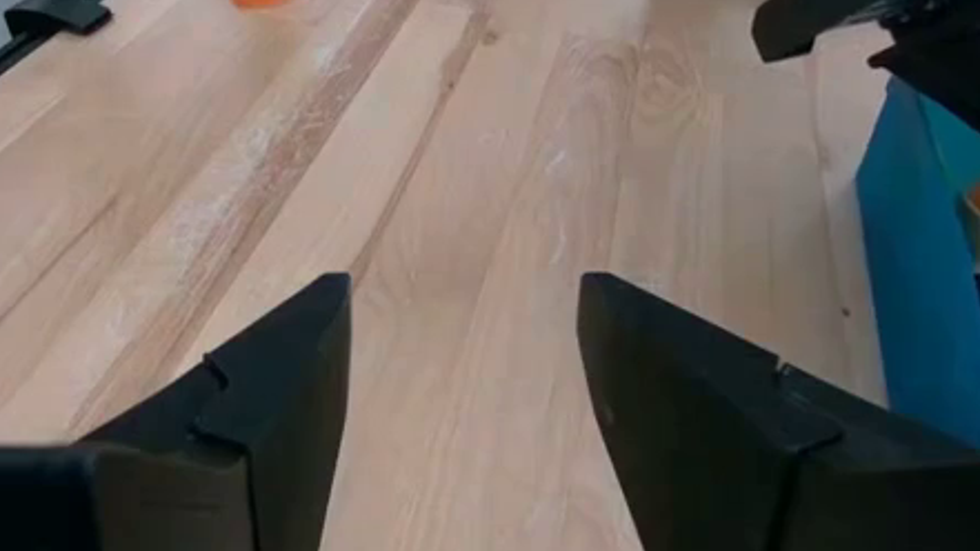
Q: Given the gripper's current pointing direction, how far ahead of the fingertips is the small shallow teal-blue plastic bin at pixel [963, 385], in cm? Digits only.
A: 8.6
Q: Which way, and how far, should the hand shift sideways to be centered on the small shallow teal-blue plastic bin at pixel [963, 385], in cm?
A: right by 16.3
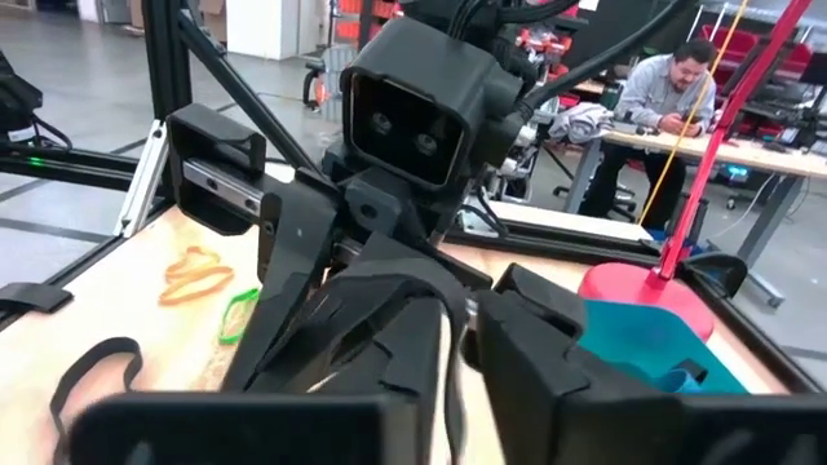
Q: Given the gripper's current pointing direction, how far ahead of the fingertips is the teal bin at pixel [638, 336], in cm? Digits only.
A: 25.5
Q: Which way, and how far, should the hand shift sideways to be centered on the teal bin at pixel [638, 336], in cm?
A: right by 21.0
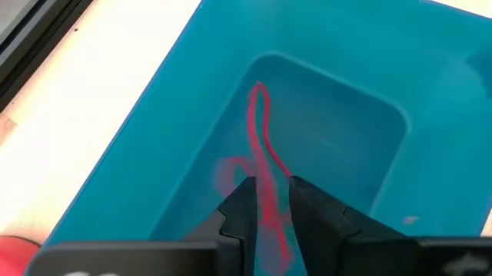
Q: Given the gripper's current pointing direction, how far ahead of the fingertips is the small shallow teal-blue plastic bin at pixel [373, 67], in cm? Digits only.
A: 4.5
Q: Which way, and how far, should the hand shift sideways to be centered on the small shallow teal-blue plastic bin at pixel [373, 67], in cm?
A: right by 5.8
